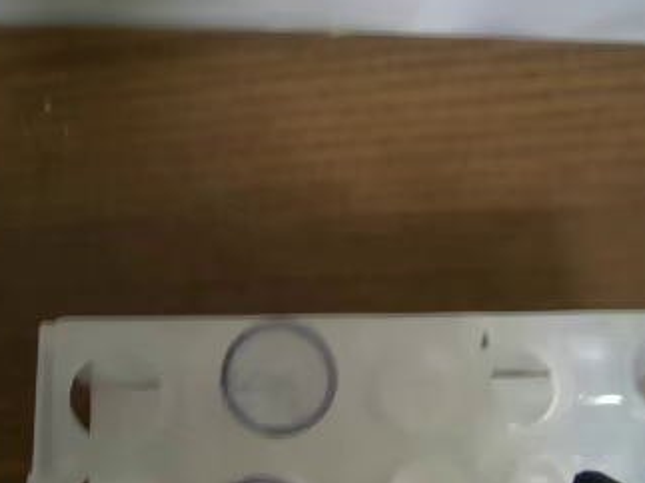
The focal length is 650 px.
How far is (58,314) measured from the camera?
21.3 cm

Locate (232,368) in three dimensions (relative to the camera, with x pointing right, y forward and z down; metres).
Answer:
(-0.019, 0.133, 0.026)

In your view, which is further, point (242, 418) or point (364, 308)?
point (364, 308)

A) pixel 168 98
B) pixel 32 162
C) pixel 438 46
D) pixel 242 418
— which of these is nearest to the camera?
pixel 242 418

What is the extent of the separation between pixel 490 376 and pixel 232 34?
7.16 inches

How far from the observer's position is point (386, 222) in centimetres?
25.1

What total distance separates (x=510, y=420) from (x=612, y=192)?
0.167 metres

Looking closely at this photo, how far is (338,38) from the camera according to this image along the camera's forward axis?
27.6cm

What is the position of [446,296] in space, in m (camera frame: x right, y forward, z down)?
(0.045, 0.247, 0.021)

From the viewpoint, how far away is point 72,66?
0.808 ft

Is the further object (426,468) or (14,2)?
(14,2)

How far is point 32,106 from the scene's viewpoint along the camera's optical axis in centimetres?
23.7

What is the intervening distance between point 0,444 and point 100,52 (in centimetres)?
15.2

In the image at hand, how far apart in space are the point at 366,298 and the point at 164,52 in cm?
12.6

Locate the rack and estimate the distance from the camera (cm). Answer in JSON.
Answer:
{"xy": [380, 450], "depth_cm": 13.5}

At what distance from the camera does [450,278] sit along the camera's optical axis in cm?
24.9

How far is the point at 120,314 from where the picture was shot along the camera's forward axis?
8.59 inches

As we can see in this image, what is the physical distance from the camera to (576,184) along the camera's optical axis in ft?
0.907
